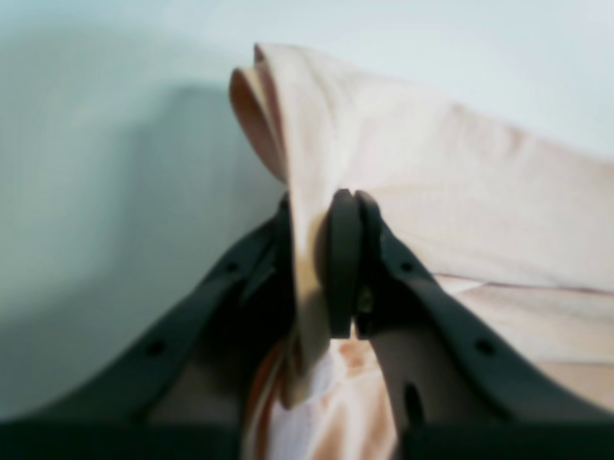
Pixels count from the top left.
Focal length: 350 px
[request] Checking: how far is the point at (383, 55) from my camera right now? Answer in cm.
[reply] 17.6
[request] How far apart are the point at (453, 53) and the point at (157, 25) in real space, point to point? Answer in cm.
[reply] 14.8
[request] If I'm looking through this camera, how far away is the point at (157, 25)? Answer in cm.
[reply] 16.0
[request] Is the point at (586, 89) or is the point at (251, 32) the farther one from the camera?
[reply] point at (586, 89)
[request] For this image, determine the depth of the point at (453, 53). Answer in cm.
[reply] 18.3
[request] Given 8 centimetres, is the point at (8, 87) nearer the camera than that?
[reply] no
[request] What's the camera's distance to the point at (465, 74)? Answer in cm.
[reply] 18.1
